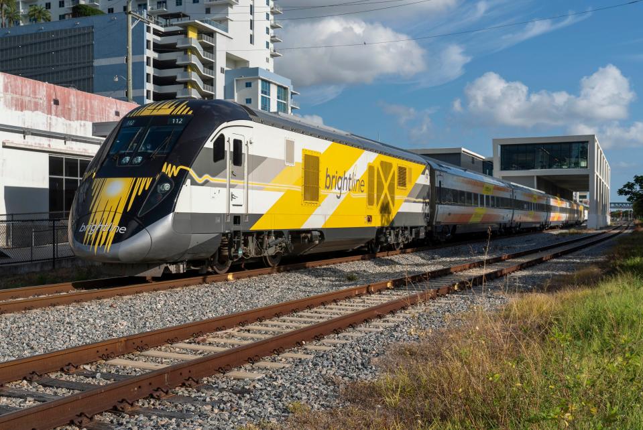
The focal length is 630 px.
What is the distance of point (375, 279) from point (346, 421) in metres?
10.1

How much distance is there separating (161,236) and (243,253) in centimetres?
272

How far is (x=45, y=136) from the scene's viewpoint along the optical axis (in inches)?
906

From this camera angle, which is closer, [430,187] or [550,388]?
[550,388]

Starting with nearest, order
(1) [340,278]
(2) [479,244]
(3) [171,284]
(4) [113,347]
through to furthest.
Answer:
(4) [113,347], (3) [171,284], (1) [340,278], (2) [479,244]

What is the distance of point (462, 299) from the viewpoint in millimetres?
11445

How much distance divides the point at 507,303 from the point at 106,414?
7325 millimetres

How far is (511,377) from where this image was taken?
191 inches

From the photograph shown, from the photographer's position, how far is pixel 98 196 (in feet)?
37.4

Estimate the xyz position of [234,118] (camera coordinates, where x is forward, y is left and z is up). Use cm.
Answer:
(1257, 173, 191)

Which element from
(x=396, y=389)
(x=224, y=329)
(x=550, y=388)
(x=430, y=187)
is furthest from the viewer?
(x=430, y=187)

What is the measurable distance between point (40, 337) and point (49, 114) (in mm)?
19776

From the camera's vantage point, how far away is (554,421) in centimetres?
375

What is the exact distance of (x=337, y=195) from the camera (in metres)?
16.4

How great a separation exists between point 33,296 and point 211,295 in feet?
10.7

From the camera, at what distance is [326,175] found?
52.4 feet

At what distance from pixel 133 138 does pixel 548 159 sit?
66.7 meters

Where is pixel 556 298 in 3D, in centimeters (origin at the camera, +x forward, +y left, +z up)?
(973, -361, -128)

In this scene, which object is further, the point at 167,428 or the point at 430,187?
the point at 430,187

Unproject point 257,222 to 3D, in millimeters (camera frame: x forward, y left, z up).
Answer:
(13320, 1341, -162)

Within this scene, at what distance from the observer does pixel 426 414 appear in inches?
185

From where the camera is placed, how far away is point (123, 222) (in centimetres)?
1102
